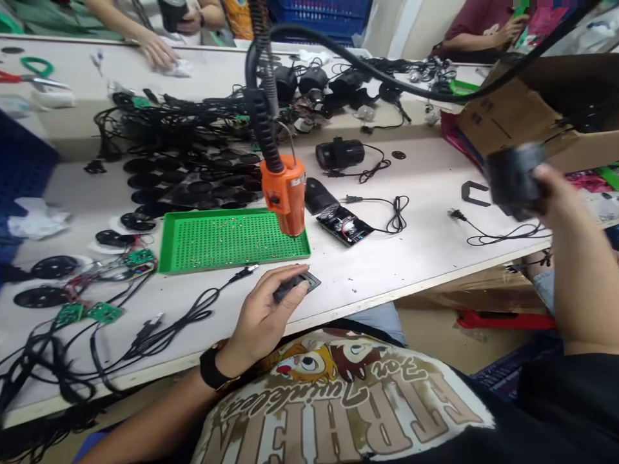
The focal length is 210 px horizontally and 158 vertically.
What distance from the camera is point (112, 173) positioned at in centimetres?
51.1

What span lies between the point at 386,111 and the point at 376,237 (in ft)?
2.054

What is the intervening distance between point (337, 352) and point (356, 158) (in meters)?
0.506

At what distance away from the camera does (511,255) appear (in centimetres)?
43.9

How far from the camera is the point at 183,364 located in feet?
1.111

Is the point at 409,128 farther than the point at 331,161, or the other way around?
the point at 409,128

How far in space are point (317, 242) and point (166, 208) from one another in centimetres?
31.7

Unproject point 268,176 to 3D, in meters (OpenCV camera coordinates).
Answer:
(-0.029, -0.055, 0.164)

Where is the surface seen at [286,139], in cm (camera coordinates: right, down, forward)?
(-5.7, -33.0, 58.3)

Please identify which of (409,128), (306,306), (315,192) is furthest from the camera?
(409,128)

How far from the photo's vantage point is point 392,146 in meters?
0.620

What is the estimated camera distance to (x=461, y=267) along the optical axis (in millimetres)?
425

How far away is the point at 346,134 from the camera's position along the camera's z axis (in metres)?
0.639

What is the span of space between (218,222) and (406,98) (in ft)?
2.840

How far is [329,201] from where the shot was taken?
1.517ft

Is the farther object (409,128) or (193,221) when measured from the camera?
(409,128)

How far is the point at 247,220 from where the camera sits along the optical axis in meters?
0.459

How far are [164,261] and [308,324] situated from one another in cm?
29.3

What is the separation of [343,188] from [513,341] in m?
1.409

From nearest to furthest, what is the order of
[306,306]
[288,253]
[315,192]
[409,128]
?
[306,306], [288,253], [315,192], [409,128]

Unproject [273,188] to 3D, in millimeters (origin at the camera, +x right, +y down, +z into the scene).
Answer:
(-27, -46, 171)

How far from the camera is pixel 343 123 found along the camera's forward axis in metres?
0.650

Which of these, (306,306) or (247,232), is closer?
(306,306)
